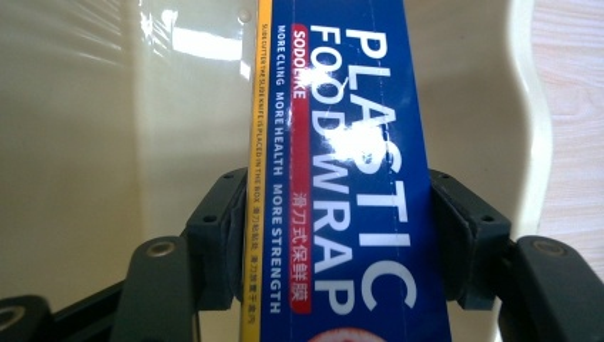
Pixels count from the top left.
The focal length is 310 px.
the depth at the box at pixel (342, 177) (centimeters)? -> ~8.3 cm
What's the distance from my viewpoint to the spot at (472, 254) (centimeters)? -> ~7.0 cm
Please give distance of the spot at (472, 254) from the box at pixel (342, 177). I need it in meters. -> ~0.035 m
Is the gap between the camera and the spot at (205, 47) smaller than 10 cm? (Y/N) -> N
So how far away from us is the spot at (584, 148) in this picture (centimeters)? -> ~30.3 cm
